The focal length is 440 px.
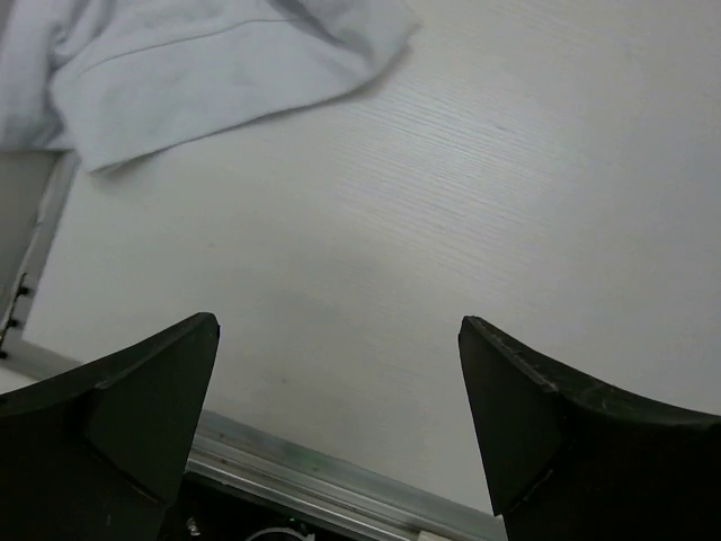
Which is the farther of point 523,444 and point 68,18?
point 68,18

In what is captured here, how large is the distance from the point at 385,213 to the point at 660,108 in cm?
22.7

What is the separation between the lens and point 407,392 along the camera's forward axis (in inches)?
14.10

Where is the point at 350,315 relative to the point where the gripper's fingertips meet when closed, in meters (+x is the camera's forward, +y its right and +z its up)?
(0.205, 0.005, -0.015)

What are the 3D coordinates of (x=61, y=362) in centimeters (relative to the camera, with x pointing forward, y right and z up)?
(36.2, -24.0, -7.2)

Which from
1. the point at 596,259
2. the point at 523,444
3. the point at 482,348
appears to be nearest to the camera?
the point at 523,444

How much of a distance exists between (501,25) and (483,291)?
0.205 metres

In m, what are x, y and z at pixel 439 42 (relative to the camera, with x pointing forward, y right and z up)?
(0.338, 0.068, 0.179)

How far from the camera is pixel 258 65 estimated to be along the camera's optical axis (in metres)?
0.334

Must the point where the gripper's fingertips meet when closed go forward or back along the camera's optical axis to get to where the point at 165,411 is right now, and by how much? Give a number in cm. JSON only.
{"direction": "back", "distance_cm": 3.8}

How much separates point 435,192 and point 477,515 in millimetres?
268

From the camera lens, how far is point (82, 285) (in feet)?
1.170

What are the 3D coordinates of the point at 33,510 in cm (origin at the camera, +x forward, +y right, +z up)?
(6.8, -5.0, -3.7)

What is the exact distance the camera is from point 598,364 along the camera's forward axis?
1.160 feet

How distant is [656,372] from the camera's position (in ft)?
1.160

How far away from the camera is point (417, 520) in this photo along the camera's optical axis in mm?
362

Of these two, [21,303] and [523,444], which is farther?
[21,303]

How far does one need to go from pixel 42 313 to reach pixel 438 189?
13.25 inches

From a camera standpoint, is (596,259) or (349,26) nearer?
(349,26)

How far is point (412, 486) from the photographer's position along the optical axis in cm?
36.3

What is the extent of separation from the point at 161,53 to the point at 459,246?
27.6 centimetres

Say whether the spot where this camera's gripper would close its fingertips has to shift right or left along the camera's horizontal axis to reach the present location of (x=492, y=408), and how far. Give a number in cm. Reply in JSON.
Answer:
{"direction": "right", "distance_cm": 4.2}

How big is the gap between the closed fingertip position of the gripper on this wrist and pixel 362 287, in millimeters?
204

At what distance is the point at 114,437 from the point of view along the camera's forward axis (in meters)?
0.088

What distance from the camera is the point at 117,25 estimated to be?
0.336m

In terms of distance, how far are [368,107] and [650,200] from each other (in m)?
0.232

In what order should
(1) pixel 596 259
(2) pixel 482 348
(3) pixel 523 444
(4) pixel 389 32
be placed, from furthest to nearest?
(1) pixel 596 259 > (4) pixel 389 32 > (2) pixel 482 348 > (3) pixel 523 444
